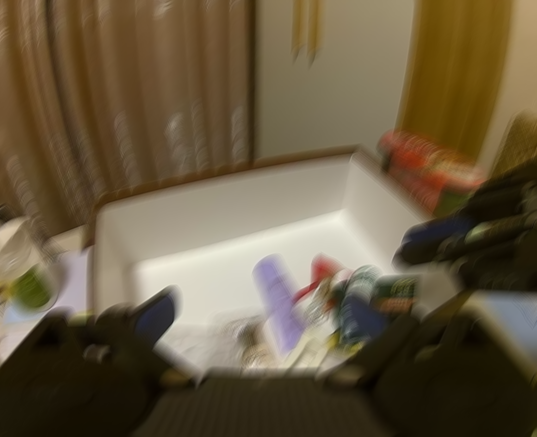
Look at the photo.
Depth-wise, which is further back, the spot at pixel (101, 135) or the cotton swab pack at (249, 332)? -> My answer is the spot at pixel (101, 135).
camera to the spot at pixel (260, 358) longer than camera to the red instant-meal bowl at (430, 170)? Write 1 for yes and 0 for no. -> 0
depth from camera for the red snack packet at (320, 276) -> It's 32.7 cm away.
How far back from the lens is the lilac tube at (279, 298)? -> The lilac tube at (279, 298) sits about 30.6 cm away.
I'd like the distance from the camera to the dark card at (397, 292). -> Approximately 30.1 cm.
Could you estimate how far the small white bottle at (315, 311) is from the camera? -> 27.7 cm or so.
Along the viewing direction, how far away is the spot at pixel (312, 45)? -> Close to 70.1 cm.
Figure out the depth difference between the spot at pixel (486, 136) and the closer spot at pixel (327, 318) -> Around 45.5 cm deeper.
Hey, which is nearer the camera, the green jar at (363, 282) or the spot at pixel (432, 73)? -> It looks like the green jar at (363, 282) is nearer.
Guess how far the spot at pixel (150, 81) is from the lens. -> I'd estimate 102.4 cm.
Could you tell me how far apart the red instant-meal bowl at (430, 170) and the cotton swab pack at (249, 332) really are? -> Looks like 36.3 cm.
